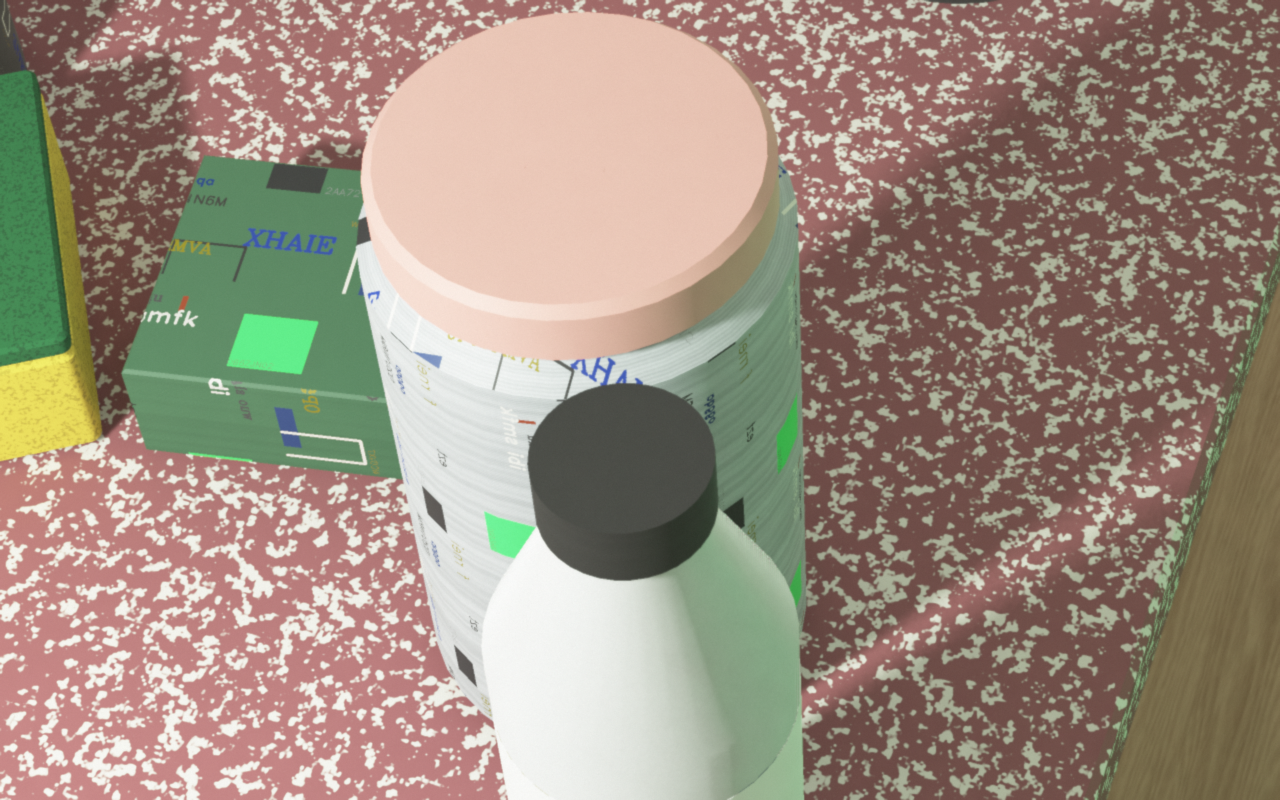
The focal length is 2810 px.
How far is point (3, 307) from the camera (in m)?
0.644
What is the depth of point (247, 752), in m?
0.613
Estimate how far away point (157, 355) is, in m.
0.645
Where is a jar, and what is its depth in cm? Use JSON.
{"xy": [576, 276], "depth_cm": 49.4}
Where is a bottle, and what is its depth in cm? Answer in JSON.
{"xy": [640, 620], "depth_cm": 45.5}
